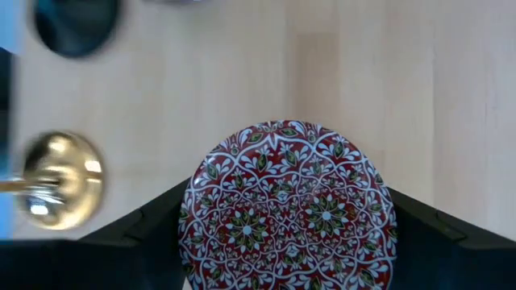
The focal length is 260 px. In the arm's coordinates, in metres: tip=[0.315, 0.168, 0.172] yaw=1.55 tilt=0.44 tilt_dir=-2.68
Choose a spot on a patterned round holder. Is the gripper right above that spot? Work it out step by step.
Patterned round holder: pixel (291, 205)
Where the gripper would land: (282, 188)
Gap right in the image: about 0.007 m
Gap up in the image: about 0.000 m
Image right, in the arm's axes = (cos(yaw), sin(yaw)) = (cos(1.55), sin(1.55)) = (0.021, 1.000)
Image up, in the arm's axes = (-sin(yaw), cos(yaw)) = (-1.000, 0.021)
Move = gap right * image right + gap up * image up = 0.007 * (0.021, 1.000) + 0.000 * (-1.000, 0.021) = (0.000, 0.007) m
New position = tip + move = (0.315, 0.168) + (0.000, 0.007) = (0.315, 0.175) m
Length of the move = sqrt(0.000^2 + 0.007^2) = 0.007 m
Lined up (within 0.02 m)? 0.007 < 0.02, so yes
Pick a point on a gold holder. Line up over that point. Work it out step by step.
Gold holder: pixel (60, 174)
Where the gripper would land: (282, 188)
Gap right in the image: about -0.147 m
Gap up in the image: about 0.000 m
Image right, in the arm's axes = (cos(yaw), sin(yaw)) = (cos(1.55), sin(1.55)) = (0.021, 1.000)
Image up, in the arm's axes = (-sin(yaw), cos(yaw)) = (-1.000, 0.021)
Move = gap right * image right + gap up * image up = -0.147 * (0.021, 1.000) + 0.000 * (-1.000, 0.021) = (-0.003, -0.147) m
New position = tip + move = (0.315, 0.168) + (-0.003, -0.147) = (0.312, 0.021) m
Length of the move = sqrt((-0.003)^2 + (-0.147)^2) = 0.147 m
Lined up before moving (within 0.02 m)? 0.147 >= 0.02, so no
